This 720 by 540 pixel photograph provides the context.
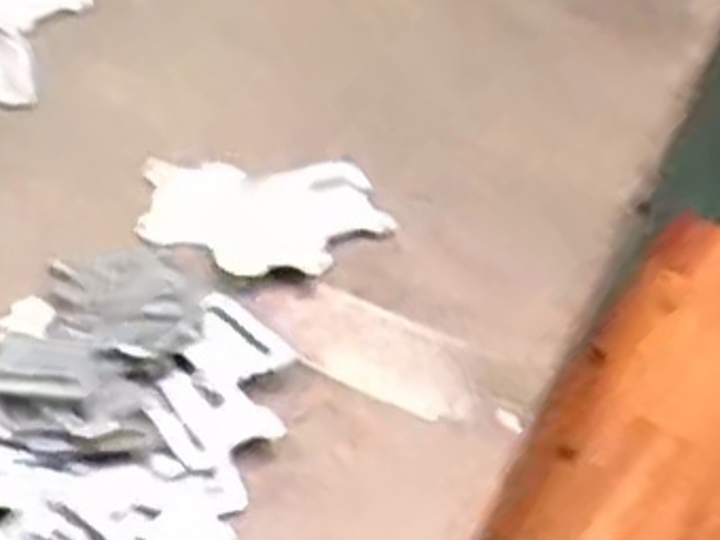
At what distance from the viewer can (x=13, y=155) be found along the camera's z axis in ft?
2.126

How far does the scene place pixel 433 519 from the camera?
55.9 cm

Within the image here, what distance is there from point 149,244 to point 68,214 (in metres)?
0.043

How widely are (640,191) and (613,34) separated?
0.165 meters

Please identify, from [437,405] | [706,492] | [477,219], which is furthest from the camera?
[706,492]

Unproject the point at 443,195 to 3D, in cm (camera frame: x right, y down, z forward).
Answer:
(3.9, -3.5, 67.2)

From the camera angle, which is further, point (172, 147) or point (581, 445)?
point (581, 445)

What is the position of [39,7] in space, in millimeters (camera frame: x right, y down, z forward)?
(-167, -137, 712)

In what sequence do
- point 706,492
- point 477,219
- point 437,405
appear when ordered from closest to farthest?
point 437,405 < point 477,219 < point 706,492

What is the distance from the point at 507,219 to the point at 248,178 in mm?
122

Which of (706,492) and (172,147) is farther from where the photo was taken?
(706,492)

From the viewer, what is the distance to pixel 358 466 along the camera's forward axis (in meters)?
0.563

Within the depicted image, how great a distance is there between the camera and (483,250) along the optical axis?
2.159 ft

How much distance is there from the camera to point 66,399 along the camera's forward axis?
53.4 cm

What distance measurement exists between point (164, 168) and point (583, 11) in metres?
0.288

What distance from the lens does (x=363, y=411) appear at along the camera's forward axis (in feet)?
1.904

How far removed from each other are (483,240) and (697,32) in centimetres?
19.6

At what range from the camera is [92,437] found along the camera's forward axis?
531 mm

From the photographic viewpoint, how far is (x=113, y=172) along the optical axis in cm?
64.9

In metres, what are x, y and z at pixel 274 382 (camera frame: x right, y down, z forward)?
(-0.036, 0.047, 0.576)

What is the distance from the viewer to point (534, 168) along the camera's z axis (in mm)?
682

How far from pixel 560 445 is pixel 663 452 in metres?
0.056
